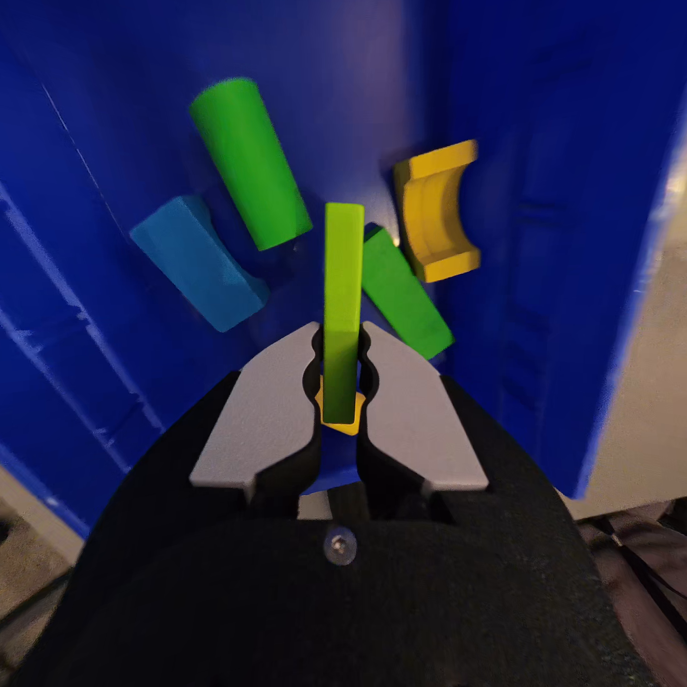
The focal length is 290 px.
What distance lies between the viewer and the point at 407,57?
0.137 metres

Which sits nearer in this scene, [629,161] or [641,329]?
[629,161]

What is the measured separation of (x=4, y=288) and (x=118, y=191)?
76 mm

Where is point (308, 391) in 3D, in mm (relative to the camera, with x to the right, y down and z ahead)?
(-12, 16, 98)

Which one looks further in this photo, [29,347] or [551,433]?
[551,433]

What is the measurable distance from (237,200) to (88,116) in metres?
0.079

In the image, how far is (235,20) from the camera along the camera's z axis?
0.407 feet

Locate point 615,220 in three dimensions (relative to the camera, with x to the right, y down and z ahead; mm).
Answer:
(86, -39, 91)

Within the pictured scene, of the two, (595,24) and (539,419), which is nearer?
(595,24)

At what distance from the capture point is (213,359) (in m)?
0.193

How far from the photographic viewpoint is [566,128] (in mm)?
97

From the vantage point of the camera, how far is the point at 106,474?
0.123 metres

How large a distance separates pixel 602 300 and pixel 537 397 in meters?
0.062

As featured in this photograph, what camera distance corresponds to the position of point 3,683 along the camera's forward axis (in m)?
0.940

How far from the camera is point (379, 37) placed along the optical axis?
0.134 metres

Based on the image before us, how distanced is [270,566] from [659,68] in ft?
0.466

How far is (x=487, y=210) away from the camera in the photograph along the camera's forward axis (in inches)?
5.57
